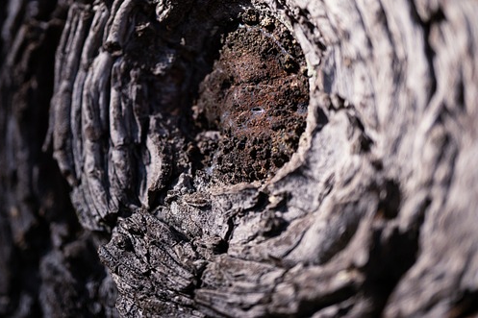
[INFO] the brown wood core at (253, 103) length estimate (centimetres): 7.8
[INFO] range to the brown wood core at (253, 103) (centimetres): 35.3
